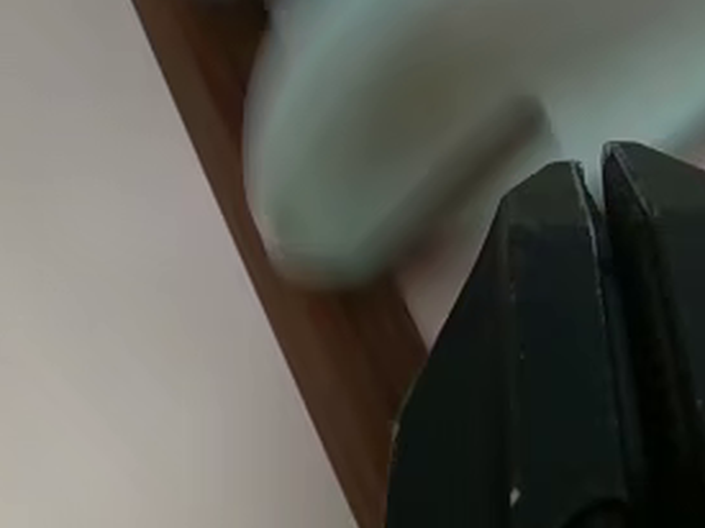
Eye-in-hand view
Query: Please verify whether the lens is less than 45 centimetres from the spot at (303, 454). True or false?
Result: True
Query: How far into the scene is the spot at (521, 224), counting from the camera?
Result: 7.6 centimetres
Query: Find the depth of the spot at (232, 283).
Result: 24.6 centimetres
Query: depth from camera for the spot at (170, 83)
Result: 25.0 centimetres
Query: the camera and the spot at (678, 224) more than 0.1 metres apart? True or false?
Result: False
